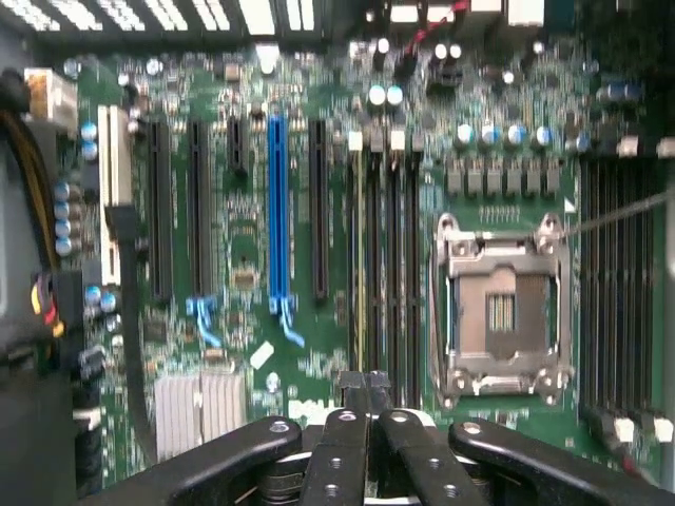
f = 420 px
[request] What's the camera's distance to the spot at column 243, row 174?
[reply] Estimated at 21.5 cm.
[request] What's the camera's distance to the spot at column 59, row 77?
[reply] Estimated at 19.7 cm.
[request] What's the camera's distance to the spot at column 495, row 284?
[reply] Estimated at 21.6 cm.
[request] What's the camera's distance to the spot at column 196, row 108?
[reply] Estimated at 21.4 cm.
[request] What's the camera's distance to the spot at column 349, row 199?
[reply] Estimated at 21.6 cm.
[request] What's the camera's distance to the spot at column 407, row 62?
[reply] Estimated at 20.5 cm.
